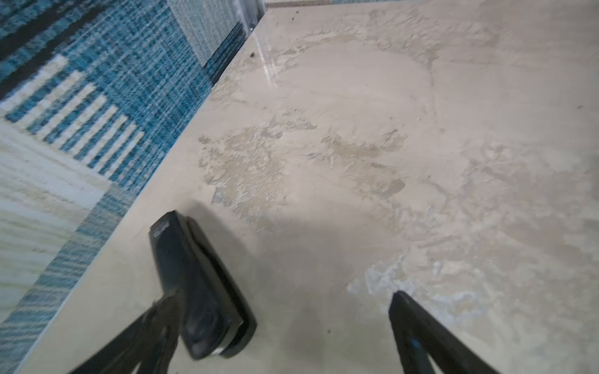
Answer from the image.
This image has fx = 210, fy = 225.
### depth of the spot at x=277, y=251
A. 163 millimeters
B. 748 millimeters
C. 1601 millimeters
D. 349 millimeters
A. 163 millimeters

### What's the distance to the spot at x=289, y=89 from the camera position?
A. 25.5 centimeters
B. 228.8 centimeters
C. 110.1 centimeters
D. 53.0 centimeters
A. 25.5 centimeters

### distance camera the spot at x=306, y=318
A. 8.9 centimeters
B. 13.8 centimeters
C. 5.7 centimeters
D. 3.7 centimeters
B. 13.8 centimeters

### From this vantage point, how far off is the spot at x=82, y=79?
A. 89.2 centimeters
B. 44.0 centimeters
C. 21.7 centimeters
C. 21.7 centimeters

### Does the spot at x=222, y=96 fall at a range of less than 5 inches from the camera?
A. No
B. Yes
A. No

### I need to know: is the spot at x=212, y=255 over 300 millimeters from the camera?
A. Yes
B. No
B. No

